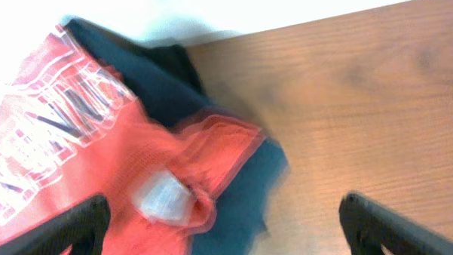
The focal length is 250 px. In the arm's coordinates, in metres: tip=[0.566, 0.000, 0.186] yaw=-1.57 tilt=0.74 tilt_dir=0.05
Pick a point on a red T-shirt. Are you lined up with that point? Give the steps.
Red T-shirt: pixel (75, 145)
Going straight down, the gripper lands at: (230, 198)
Error right in the image ≈ -0.113 m
Error up in the image ≈ 0.037 m
Image right, in the arm's axes = (cos(yaw), sin(yaw)) = (cos(-1.57), sin(-1.57)) = (0.001, -1.000)
Image up, in the arm's axes = (-sin(yaw), cos(yaw)) = (1.000, 0.001)
Move = error right × image right + error up × image up = -0.113 × (0.001, -1.000) + 0.037 × (1.000, 0.001) = (0.037, 0.113) m
Goal = tip + move = (0.566, 0.000) + (0.037, 0.113) = (0.603, 0.113) m
Distance to move = √(0.037² + 0.113²) = 0.119 m
Lined up (within 0.02 m)? 0.119 ≥ 0.02, so no
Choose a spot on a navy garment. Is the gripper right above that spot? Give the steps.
Navy garment: pixel (172, 101)
Going straight down, the gripper lands at: (230, 198)
Error right in the image ≈ -0.051 m
Error up in the image ≈ 0.082 m
Image right, in the arm's axes = (cos(yaw), sin(yaw)) = (cos(-1.57), sin(-1.57)) = (0.001, -1.000)
Image up, in the arm's axes = (-sin(yaw), cos(yaw)) = (1.000, 0.001)
Move = error right × image right + error up × image up = -0.051 × (0.001, -1.000) + 0.082 × (1.000, 0.001) = (0.082, 0.051) m
Goal = tip + move = (0.566, 0.000) + (0.082, 0.051) = (0.648, 0.051) m
Distance to move = √(0.082² + 0.051²) = 0.097 m
Lined up (within 0.02 m)? 0.097 ≥ 0.02, so no
